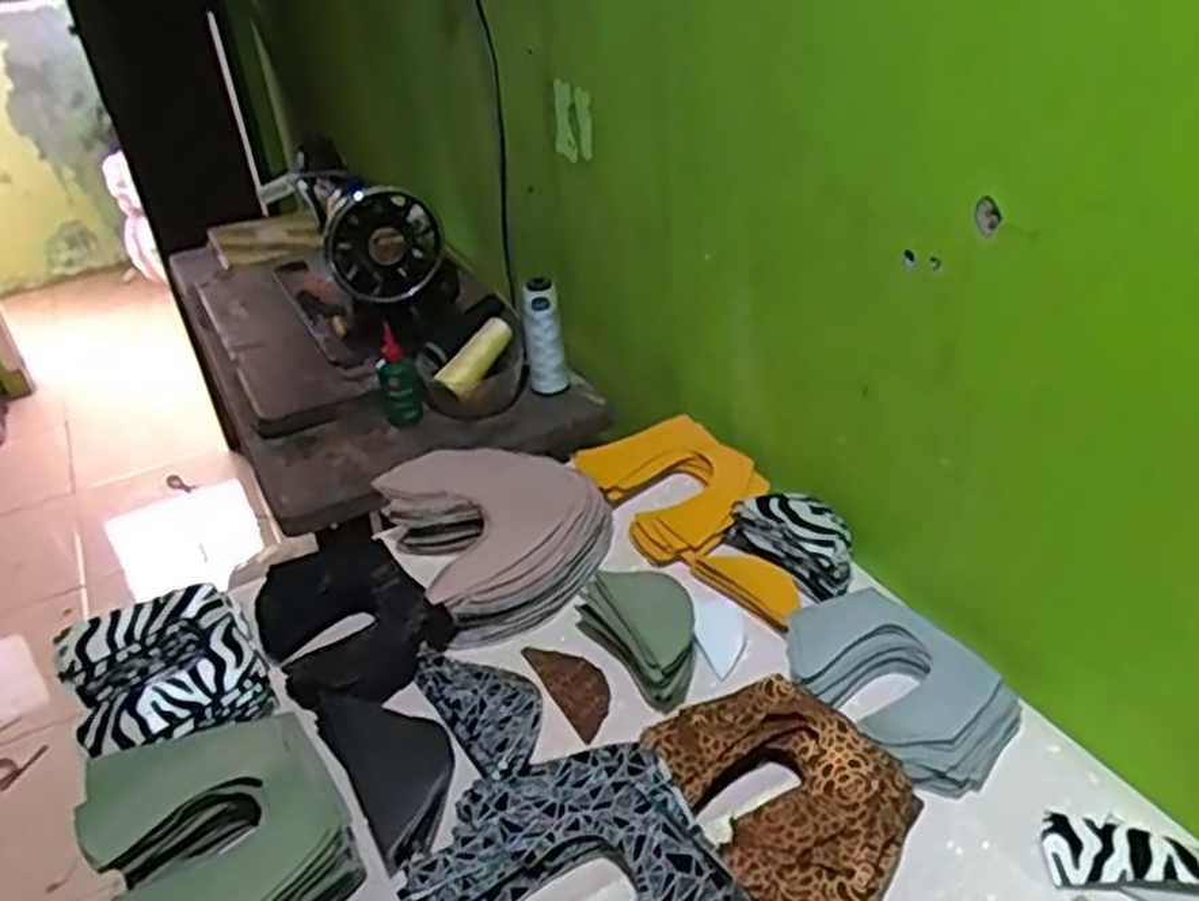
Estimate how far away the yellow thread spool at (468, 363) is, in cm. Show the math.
Opposite edges: (509, 325), (446, 390)
Real size ~ 10.4 cm
Size in the image = sqrt((509 - 446)**2 + (390 - 325)**2) = 91 px
Focal length ~ 940 px
Depth = focal length * real size / size in the image = 940 * 10.4 / 91 = 107.4 cm
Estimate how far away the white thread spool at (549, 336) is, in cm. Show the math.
Opposite edges: (535, 276), (552, 395)
Real size ~ 14.1 cm
Size in the image = sqrt((552 - 535)**2 + (395 - 276)**2) = 120 px
Depth = focal length * real size / size in the image = 940 * 14.1 / 120 = 110.5 cm
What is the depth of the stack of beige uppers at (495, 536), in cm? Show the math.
Opposite edges: (425, 596), (604, 498)
Real size ~ 18.5 cm
Size in the image = sqrt((604 - 425)**2 + (596 - 498)**2) = 204 px
Depth = focal length * real size / size in the image = 940 * 18.5 / 204 = 85.2 cm
